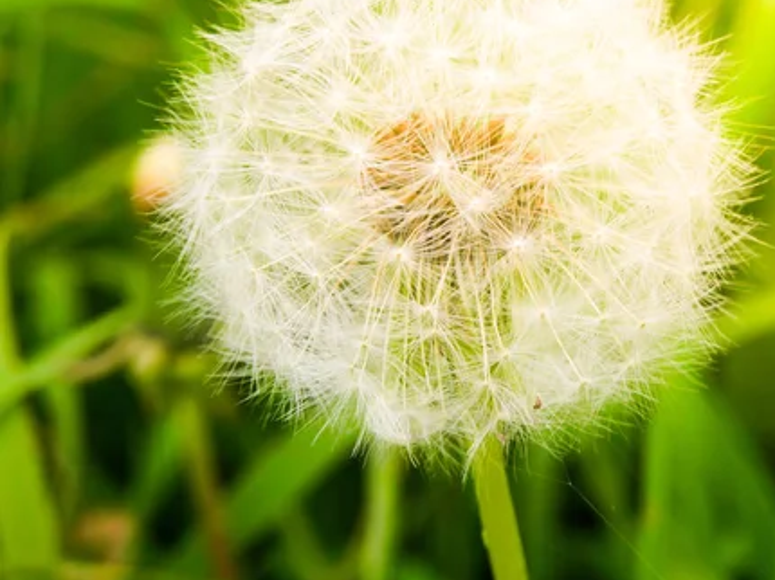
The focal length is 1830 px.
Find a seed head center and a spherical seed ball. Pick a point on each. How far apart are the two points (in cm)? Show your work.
Seed head center: at (455, 184), depth ≈ 13.6 cm
Spherical seed ball: at (458, 184), depth ≈ 13.6 cm
Difference in the image plane ≈ 0.0 cm
Depth difference = 13.6 − 13.6 = 0.0 cm
Straight-line distance = √(difference in the image plane² + depth difference²) = √(0.0² + 0.0²) = 0.0 cm
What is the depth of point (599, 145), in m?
0.145
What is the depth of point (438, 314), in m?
0.134
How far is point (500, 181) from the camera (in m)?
0.138
